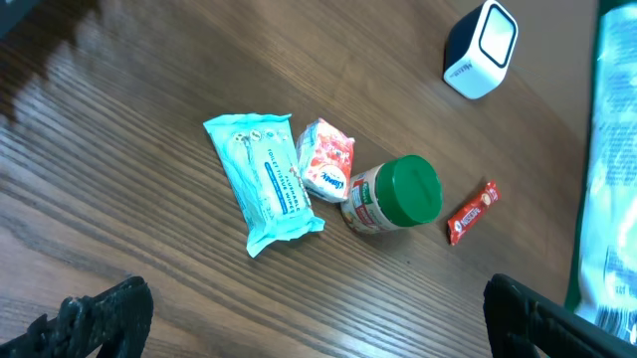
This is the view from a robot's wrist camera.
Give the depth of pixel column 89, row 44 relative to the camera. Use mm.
261 mm
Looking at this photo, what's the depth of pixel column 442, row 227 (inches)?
17.0 in
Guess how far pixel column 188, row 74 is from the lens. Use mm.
299 mm
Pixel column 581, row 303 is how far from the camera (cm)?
58.3 cm
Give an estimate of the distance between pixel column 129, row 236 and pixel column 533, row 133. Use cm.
72.5 cm
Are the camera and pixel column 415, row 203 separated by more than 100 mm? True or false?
true
